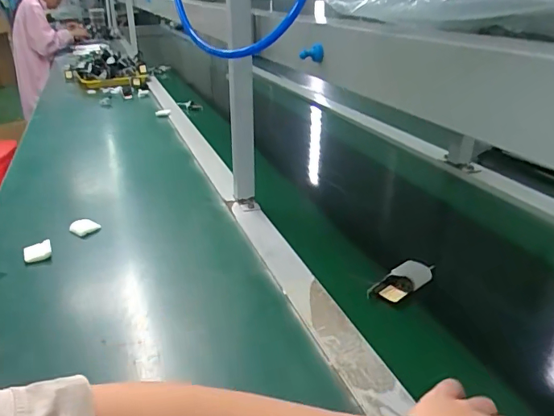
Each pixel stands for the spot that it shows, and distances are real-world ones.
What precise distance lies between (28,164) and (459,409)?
99.8 cm

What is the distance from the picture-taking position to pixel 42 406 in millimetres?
236

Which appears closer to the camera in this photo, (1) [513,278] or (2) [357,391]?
(2) [357,391]

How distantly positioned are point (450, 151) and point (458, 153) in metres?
0.016

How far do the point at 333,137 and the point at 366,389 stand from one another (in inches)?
27.91

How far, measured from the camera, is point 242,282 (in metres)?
0.559

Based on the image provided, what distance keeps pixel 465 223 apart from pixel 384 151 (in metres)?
0.229

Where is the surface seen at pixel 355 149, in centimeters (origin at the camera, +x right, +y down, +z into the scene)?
(17.0, -12.9, 102.9)

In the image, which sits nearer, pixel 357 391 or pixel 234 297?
pixel 357 391

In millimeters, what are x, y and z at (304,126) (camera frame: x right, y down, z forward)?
(81, -246, 1398)

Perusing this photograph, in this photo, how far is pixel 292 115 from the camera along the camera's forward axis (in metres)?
1.365

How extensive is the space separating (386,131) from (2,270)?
75.7 centimetres

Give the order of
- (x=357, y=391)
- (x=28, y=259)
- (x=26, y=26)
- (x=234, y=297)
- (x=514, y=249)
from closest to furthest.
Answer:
(x=357, y=391), (x=234, y=297), (x=28, y=259), (x=514, y=249), (x=26, y=26)

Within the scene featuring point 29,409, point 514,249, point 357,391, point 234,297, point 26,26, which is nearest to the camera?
point 29,409

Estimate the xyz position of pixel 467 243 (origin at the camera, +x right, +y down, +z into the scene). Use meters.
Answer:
(0.406, 0.077, 1.027)

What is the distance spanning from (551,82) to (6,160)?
1.707 metres

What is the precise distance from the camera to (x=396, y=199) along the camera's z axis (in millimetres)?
1015

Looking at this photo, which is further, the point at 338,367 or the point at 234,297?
the point at 234,297

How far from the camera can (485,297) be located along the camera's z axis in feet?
3.467

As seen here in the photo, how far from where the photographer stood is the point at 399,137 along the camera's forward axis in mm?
968

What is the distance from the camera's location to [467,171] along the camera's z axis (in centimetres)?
88.5

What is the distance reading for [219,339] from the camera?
1.643ft

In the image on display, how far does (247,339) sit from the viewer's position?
0.497 m
